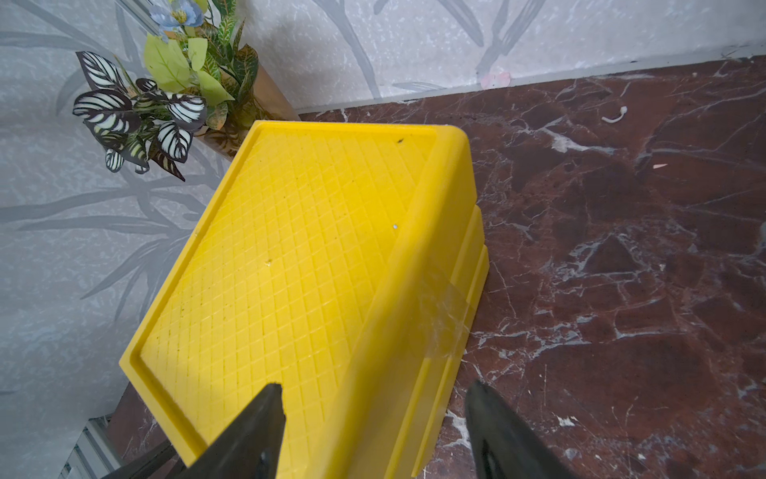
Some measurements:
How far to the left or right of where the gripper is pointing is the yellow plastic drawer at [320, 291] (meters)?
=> Left by 0.030 m
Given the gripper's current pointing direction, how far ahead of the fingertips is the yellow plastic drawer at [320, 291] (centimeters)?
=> About 5.5 cm
